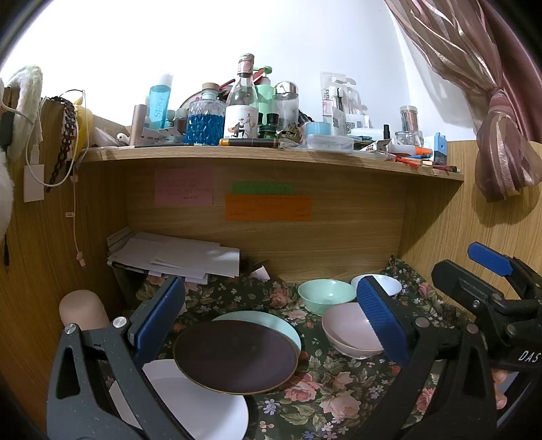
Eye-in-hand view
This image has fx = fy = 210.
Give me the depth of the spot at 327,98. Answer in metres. Roughly 0.42 m
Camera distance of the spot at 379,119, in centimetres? Roughly 50 cm
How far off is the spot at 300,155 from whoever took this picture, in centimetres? Roughly 26 cm
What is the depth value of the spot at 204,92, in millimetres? Roughly 279 mm
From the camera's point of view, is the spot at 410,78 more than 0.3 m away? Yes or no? Yes
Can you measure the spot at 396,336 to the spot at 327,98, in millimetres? Roughly 489 mm
